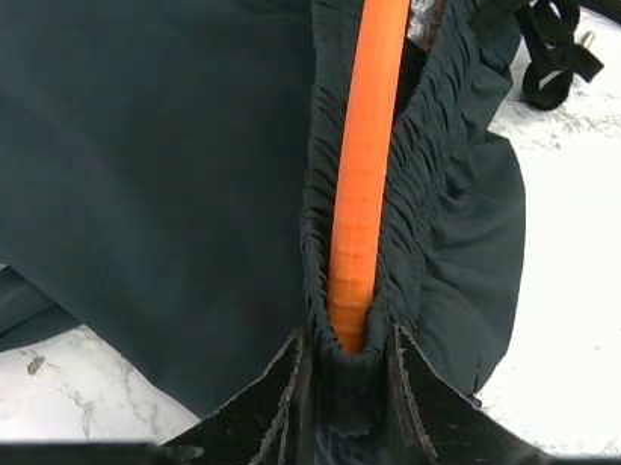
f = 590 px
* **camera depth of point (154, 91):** 11.1 in
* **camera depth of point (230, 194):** 10.7 in
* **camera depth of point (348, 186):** 5.3 in
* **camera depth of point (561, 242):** 10.4 in
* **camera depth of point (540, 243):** 10.5 in
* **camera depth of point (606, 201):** 10.4 in
